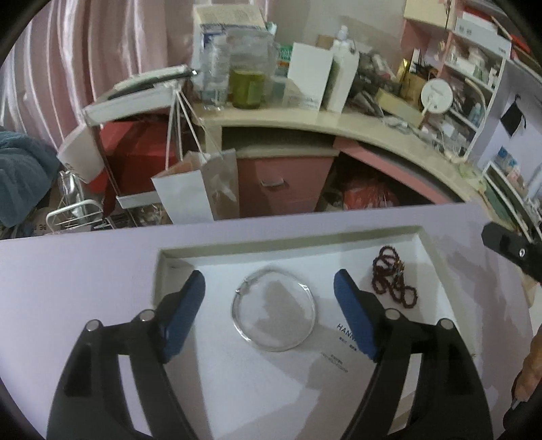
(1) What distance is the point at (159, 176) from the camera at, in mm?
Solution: 382
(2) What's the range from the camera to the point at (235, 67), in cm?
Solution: 38.5
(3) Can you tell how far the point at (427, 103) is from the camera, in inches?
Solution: 22.8
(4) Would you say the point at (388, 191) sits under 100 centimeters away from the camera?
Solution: yes
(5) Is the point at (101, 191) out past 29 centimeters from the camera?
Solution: yes
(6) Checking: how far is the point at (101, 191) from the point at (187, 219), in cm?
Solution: 26.0
